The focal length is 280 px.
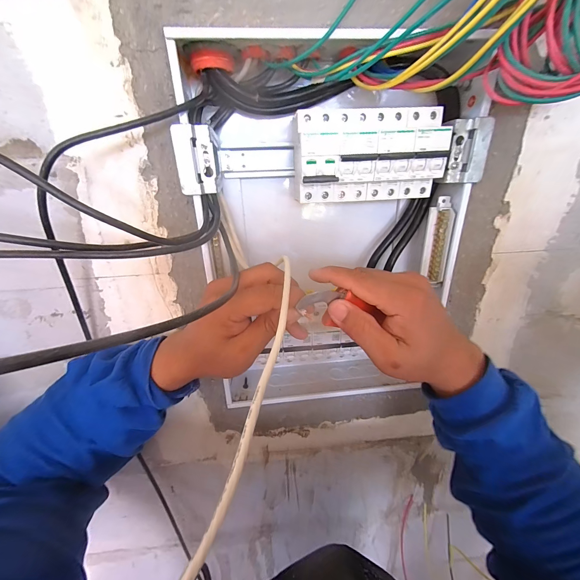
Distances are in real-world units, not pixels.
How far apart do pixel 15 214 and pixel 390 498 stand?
673 mm

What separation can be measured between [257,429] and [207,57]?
1.442 ft

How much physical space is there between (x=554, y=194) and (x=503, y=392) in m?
0.23

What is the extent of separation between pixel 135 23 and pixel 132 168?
10.8cm

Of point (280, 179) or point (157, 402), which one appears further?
point (280, 179)

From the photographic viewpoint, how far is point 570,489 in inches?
8.96

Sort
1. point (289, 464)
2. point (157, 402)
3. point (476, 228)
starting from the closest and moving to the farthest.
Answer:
point (157, 402)
point (476, 228)
point (289, 464)

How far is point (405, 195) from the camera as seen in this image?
0.30 m

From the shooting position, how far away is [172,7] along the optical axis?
8.52 inches

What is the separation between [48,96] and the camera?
9.05 inches

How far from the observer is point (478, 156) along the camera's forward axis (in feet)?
0.90

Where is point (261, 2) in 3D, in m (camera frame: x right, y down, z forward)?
(-0.023, -0.231, 0.222)

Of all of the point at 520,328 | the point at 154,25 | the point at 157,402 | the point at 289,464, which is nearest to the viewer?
the point at 154,25

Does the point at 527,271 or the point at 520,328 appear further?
the point at 520,328

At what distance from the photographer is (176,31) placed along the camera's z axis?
0.22 meters

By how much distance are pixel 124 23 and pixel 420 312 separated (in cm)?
32.8

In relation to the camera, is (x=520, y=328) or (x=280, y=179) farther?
(x=520, y=328)

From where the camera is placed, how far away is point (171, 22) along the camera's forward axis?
0.719 ft

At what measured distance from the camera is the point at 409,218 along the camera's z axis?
0.35m

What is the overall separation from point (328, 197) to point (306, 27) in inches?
5.49

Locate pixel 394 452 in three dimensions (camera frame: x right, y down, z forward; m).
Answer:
(0.169, 0.262, 0.447)

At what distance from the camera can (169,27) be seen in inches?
8.52

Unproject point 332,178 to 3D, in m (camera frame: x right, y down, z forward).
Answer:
(0.041, -0.107, 0.266)
